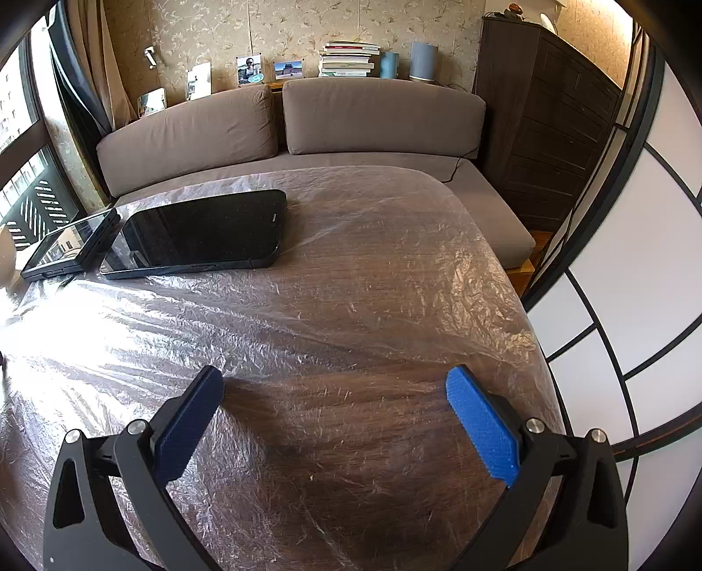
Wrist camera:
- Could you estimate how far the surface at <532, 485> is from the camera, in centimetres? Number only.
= 3.9
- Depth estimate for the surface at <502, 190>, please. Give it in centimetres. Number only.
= 107.0
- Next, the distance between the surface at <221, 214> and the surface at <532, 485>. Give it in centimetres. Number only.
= 19.9
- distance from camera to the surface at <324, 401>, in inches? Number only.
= 4.0
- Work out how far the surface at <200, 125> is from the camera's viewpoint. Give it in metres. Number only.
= 0.854
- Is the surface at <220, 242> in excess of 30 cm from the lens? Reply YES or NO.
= NO
